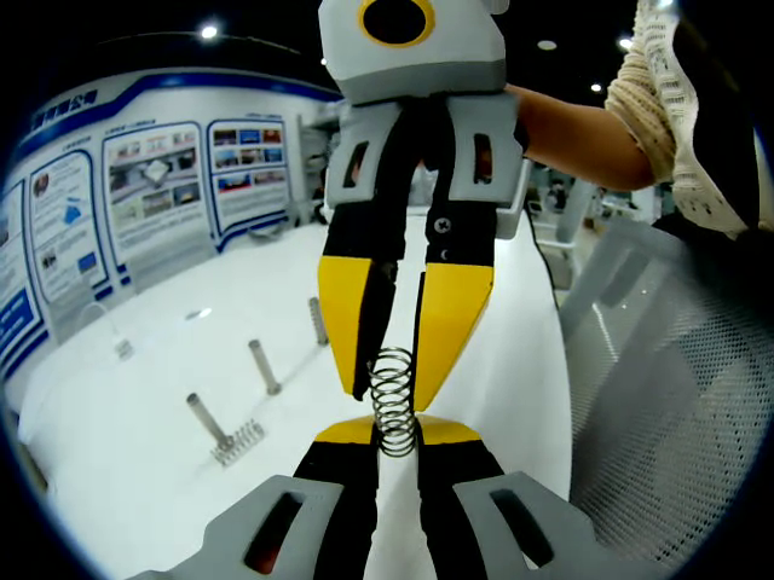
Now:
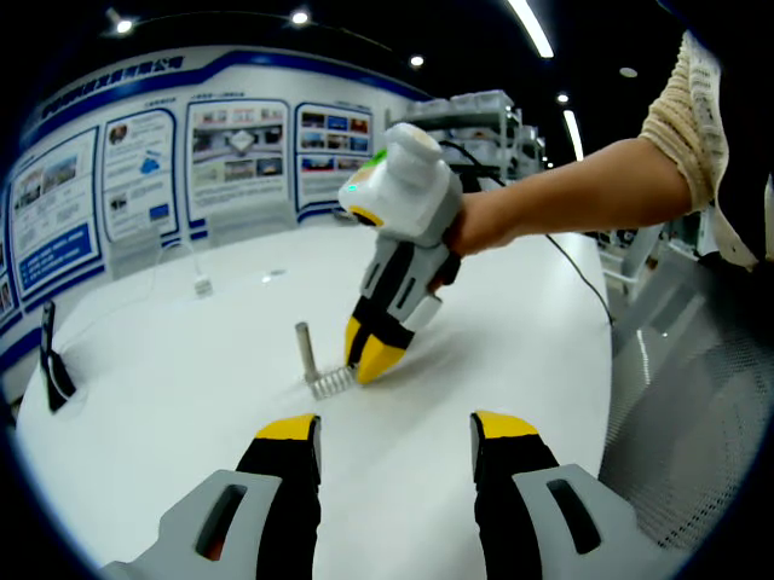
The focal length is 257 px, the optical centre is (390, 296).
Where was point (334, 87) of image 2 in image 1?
[244, 100]
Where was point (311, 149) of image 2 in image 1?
[226, 168]
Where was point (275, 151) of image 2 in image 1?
[190, 176]
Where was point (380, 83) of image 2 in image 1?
[290, 89]
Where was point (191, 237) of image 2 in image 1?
[122, 283]
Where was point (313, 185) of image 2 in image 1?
[232, 205]
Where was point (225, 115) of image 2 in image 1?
[138, 146]
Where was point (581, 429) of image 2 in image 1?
[542, 452]
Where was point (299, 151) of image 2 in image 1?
[214, 172]
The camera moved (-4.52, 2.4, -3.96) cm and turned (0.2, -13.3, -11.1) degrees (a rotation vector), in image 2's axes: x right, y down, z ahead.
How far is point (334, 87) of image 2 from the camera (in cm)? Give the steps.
Same point in image 1: (244, 100)
Lens distortion: too large to triangulate
Estimated depth ≈ 191.2 cm
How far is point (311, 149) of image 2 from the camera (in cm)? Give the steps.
Same point in image 1: (226, 168)
Lens distortion: too large to triangulate
Estimated depth ≈ 204.4 cm
